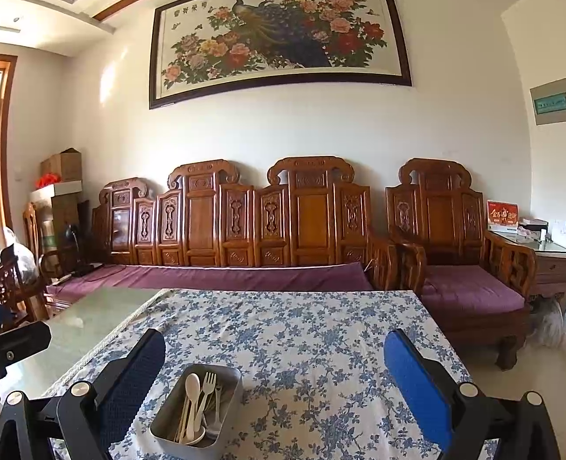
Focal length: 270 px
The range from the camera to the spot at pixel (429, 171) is 1.495 meters.
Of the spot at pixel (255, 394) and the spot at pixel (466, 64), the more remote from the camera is the spot at pixel (466, 64).
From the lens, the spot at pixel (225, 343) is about 0.658 meters away.
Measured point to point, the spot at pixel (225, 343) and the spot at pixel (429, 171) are 1.514 meters apart.
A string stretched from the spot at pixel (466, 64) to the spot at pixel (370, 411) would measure 2.155 meters.
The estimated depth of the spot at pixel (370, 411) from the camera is 0.406 meters.
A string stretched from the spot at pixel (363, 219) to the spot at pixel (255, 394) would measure 1.276 meters.
